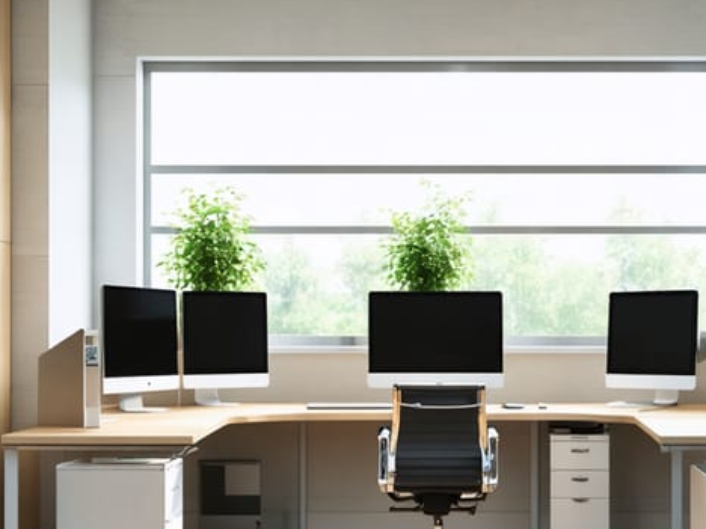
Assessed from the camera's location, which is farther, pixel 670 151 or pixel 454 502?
pixel 670 151

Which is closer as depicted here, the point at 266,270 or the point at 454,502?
the point at 454,502

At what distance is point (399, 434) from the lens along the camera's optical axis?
5228mm

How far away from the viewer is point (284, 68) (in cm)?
664

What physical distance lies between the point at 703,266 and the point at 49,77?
3.44 metres

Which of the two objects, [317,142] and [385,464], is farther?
[317,142]

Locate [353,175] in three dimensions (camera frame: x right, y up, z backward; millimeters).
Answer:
(7, 480, -6601)

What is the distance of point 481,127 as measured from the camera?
6539 millimetres

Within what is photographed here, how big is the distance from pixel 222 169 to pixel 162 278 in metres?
0.67

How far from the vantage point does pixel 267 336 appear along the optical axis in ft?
20.8

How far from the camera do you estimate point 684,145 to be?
6.42m

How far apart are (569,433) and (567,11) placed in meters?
2.20

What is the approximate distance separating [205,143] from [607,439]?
2.66 m

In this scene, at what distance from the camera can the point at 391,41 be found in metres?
6.41

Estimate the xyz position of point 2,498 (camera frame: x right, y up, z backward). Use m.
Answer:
(-1.57, -1.05, -5.58)

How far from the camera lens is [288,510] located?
6.46 meters

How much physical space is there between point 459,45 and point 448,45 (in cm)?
6

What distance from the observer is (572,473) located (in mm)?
5949

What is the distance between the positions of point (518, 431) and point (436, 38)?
2.13 meters

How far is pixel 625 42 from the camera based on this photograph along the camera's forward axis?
20.6 ft

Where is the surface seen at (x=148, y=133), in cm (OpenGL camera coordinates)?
(-110, 71, -670)
